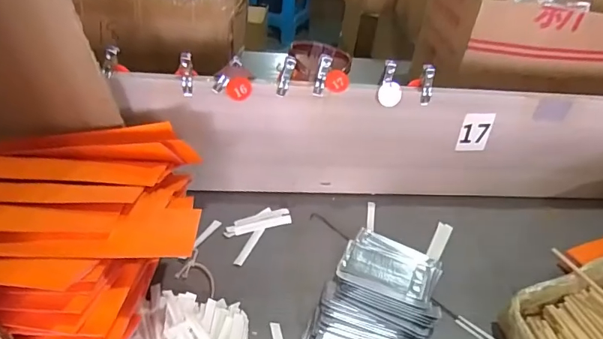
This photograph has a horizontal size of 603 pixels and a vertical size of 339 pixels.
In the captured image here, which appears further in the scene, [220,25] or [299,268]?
[220,25]

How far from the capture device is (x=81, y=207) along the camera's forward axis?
0.451m

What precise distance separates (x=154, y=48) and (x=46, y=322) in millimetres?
533

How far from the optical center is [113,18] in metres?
0.739

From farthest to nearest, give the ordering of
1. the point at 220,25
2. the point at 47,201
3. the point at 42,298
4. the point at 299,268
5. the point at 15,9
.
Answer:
the point at 220,25 > the point at 299,268 > the point at 15,9 > the point at 47,201 > the point at 42,298

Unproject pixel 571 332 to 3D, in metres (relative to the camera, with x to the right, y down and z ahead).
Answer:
(0.325, 0.196, 0.530)

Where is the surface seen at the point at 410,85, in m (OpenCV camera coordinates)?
(0.160, -0.122, 0.639)

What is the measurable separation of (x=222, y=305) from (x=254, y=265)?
85mm

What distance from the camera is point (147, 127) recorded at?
1.797 ft

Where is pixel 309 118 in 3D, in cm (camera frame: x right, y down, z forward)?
(1.2, -7.6, 64.3)

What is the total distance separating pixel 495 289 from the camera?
0.614 meters

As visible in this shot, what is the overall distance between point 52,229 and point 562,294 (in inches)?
23.47

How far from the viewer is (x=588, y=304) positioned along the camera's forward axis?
55.0cm

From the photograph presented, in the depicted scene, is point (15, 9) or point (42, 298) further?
point (15, 9)

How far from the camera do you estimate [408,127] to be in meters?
0.672

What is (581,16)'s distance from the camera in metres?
0.754

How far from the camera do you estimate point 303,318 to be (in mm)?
554

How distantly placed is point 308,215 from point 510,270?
0.306 meters

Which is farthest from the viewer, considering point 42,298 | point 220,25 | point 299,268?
point 220,25

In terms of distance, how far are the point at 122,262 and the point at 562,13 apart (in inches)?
31.09

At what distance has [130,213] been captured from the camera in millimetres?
462

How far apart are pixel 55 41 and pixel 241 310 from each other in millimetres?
393

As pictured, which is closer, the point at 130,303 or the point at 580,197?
the point at 130,303
